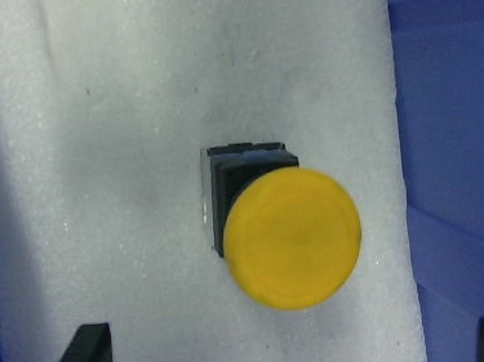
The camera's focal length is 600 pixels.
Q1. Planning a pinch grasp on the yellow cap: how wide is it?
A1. The estimated width of the yellow cap is 37 millimetres.

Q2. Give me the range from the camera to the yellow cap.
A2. From where the picture was taken, the yellow cap is about 157 millimetres away.

